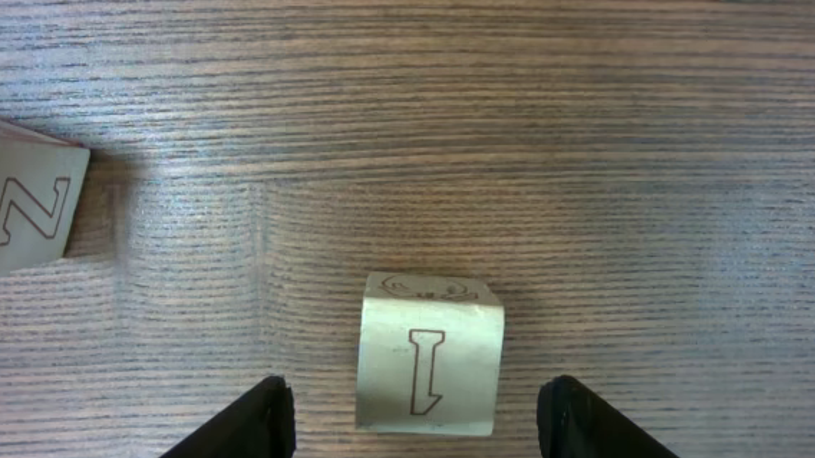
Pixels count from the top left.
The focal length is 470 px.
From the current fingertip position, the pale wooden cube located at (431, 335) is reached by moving 0.1in right, 0.4in up and 0.3in forward.
